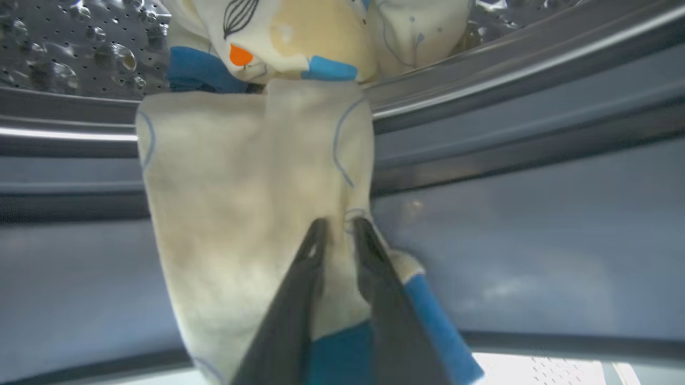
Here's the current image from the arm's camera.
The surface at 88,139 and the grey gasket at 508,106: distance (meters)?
0.167 meters

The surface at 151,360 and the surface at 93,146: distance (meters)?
0.088 meters

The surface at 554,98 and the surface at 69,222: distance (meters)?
0.180 meters

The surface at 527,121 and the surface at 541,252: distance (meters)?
0.047 meters

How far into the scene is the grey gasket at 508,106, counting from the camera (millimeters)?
100 millimeters

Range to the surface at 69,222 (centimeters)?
9.0 centimeters

